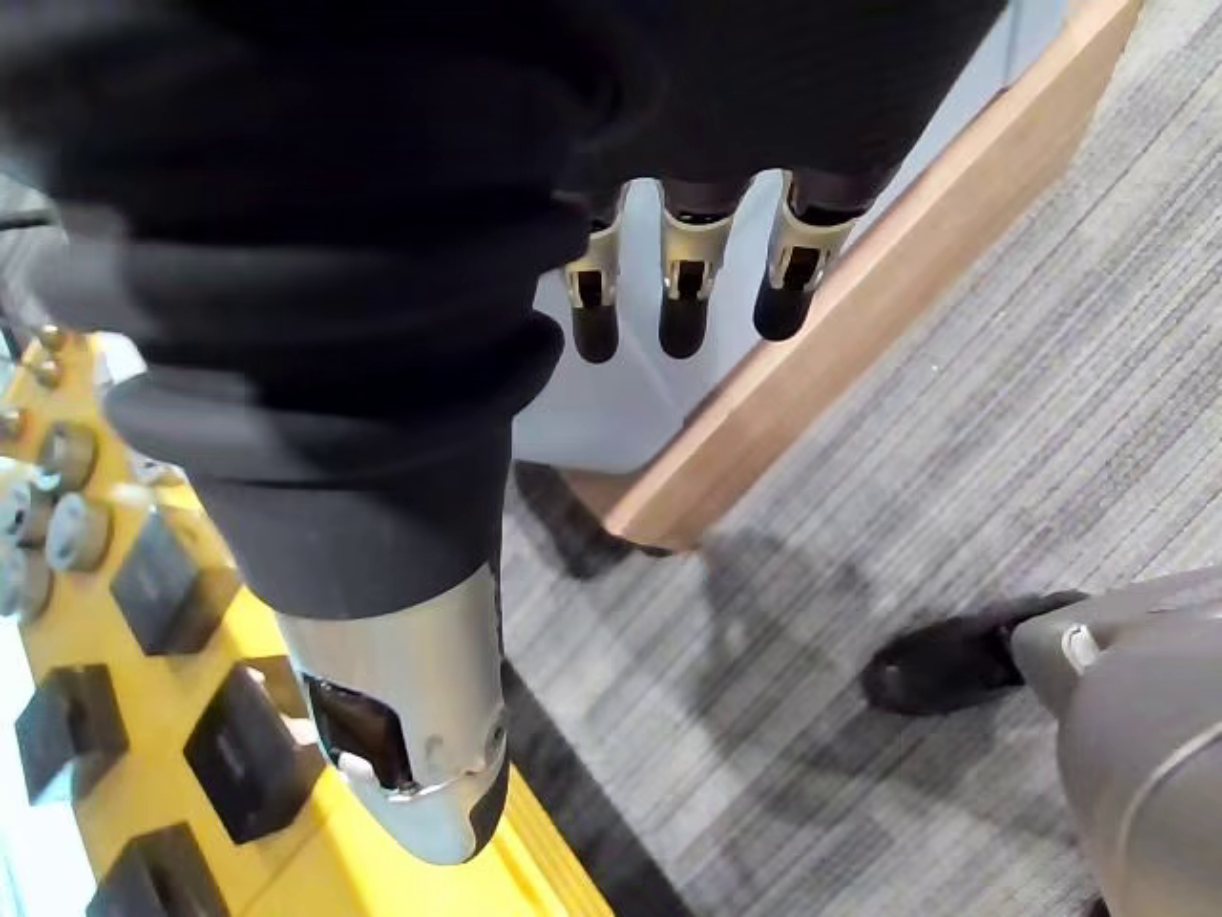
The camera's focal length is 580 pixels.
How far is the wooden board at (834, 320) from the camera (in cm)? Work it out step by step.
Actual size ≈ 51.0 cm
Endpoints: (608, 530), (1118, 58)
Size in pixels = √((1118 - 608)² + (530 - 58)²) = 695 px
Depth = focal length × actual size / size in pixels = 580 × 51.0 / 695 = 42.6 cm
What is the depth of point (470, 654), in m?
0.070
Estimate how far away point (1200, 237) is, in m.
0.486
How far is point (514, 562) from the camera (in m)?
0.715
